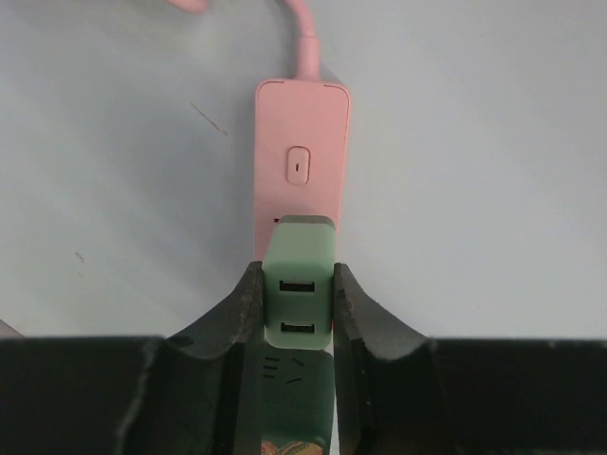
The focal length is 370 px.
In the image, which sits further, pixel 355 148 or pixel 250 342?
pixel 355 148

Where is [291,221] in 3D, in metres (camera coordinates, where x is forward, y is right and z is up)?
(0.165, -0.007, 0.004)

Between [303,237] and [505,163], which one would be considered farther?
[505,163]

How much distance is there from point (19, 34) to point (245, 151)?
129mm

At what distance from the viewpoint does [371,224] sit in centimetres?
20.6

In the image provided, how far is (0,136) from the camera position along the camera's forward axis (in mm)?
213

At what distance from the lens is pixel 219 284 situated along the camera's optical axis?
23.5 cm

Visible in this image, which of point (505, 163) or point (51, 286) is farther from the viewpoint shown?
point (51, 286)

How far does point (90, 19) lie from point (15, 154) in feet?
0.311

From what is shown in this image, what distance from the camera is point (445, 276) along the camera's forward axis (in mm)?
212

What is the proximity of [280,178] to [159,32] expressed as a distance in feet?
0.308

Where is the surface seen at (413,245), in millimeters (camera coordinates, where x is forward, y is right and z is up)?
(208, 60, -9)

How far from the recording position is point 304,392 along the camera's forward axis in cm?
18.7

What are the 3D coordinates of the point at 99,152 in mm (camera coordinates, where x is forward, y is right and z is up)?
(209, -118, 45)

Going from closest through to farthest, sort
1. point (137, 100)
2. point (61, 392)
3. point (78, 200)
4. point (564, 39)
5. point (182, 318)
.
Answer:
point (61, 392), point (564, 39), point (137, 100), point (78, 200), point (182, 318)

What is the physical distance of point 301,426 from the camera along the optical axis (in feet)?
0.558

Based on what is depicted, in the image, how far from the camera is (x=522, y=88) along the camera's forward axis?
170 millimetres

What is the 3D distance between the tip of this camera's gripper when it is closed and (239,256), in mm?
84

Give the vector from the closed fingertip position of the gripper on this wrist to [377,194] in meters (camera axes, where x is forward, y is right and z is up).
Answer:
(0.049, 0.039, 0.037)

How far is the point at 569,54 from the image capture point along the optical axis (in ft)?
0.533

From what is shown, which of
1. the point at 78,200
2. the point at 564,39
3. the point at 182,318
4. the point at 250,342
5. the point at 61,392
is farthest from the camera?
the point at 182,318

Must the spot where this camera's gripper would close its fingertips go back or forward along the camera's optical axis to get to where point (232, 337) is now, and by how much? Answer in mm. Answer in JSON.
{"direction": "back", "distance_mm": 71}

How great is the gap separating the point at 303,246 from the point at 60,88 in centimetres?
16.6

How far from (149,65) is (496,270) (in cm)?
21.6

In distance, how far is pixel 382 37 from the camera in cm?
16.9

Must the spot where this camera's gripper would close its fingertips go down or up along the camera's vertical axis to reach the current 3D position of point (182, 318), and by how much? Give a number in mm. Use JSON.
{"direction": "down", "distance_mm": 42}
